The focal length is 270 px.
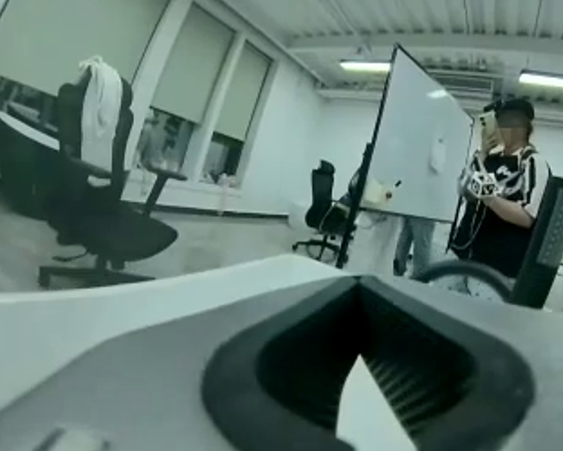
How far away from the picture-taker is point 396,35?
8.017 ft

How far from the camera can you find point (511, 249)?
97.1 centimetres

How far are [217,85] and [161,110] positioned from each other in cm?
78.9

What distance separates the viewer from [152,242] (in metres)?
1.289

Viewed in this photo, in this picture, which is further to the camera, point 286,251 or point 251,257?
point 286,251

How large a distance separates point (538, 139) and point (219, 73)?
451.6 centimetres

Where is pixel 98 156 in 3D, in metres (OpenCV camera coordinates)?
(-0.926, -0.285, 1.280)

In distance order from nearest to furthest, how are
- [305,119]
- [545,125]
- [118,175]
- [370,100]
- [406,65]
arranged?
[406,65], [118,175], [545,125], [370,100], [305,119]

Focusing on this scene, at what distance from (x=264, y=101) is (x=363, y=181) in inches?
124.15

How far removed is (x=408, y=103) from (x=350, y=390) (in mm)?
1311

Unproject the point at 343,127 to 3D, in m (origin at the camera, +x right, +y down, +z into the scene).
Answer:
(1.030, -1.654, 4.345)

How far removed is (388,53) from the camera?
271.9cm

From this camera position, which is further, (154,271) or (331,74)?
(331,74)

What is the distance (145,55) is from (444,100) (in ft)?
9.942

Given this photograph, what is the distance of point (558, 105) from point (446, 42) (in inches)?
77.98

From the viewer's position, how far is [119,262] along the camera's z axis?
1.164 metres

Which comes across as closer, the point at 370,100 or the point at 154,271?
the point at 154,271

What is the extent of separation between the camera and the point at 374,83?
3703mm

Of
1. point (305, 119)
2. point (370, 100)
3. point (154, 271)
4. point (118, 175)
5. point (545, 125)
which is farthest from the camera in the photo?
point (305, 119)

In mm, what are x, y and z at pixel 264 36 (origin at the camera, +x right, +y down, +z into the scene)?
(-379, -2668, 3369)

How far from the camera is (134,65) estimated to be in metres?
2.545

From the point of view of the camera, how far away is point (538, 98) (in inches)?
94.90

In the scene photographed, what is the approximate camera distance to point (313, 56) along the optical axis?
3631 millimetres
